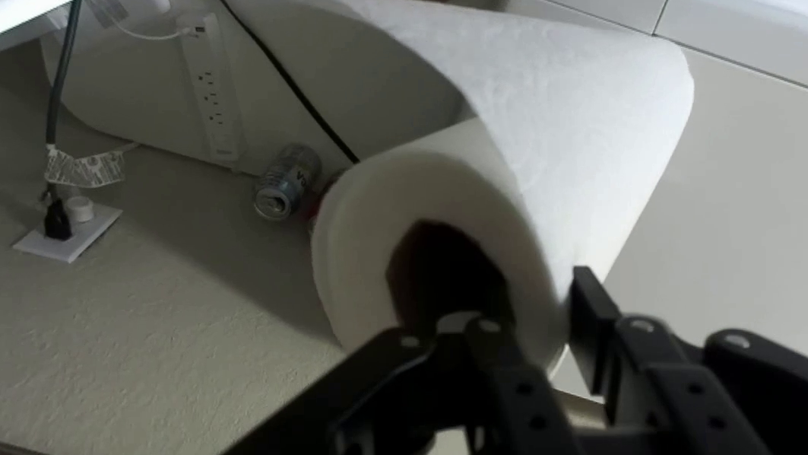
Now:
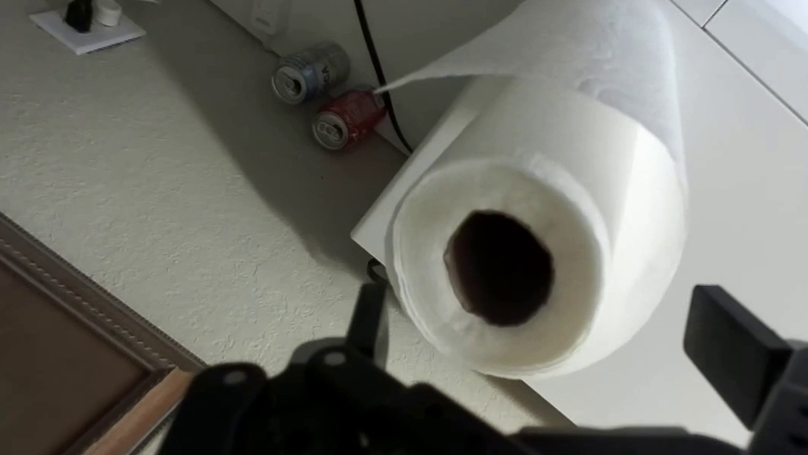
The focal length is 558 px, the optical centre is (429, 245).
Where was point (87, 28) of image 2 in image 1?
[68, 233]
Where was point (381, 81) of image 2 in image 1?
[353, 160]
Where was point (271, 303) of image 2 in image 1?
hidden
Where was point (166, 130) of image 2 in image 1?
[178, 300]
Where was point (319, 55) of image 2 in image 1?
[289, 164]
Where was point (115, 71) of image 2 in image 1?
[110, 263]
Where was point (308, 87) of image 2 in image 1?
[290, 199]
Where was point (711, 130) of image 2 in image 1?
[700, 121]
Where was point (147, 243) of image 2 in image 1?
[205, 424]
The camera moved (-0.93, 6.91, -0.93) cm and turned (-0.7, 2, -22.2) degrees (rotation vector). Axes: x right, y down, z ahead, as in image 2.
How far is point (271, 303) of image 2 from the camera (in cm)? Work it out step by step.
Same point in image 1: hidden, so can't triangulate
Depth by eye: about 56.3 cm
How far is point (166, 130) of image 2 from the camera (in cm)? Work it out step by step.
Same point in image 1: (178, 300)
Lens distortion: small
Corrected for the turn = (178, 300) rotated by (0.7, -2, 22.2) degrees = (154, 190)
Parallax in y = 190 - 130 = 60 px
Pixels from centre = 190 - 245 = -55 px
Depth = (focal length * move down - pixels from centre * move ahead) / parallax = (558 * 6.91 - (-55) * (-0.93)) / 60 = (3855.78 - 51.15) / 60 = 3804.63 / 60 = 63.4 cm
